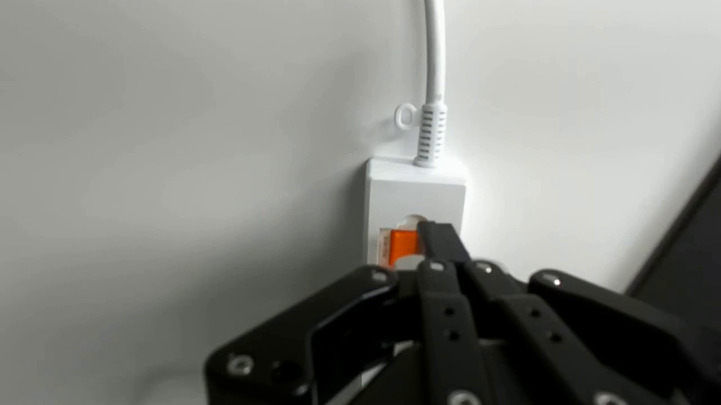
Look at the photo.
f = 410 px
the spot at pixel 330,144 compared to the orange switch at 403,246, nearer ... orange switch at 403,246
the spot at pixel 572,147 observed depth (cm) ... 21.3
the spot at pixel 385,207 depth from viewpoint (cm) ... 18.8
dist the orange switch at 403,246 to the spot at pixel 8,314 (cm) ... 27.7
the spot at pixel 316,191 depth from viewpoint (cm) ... 23.1
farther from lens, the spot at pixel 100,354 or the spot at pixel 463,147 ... spot at pixel 100,354
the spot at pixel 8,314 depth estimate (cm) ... 27.9
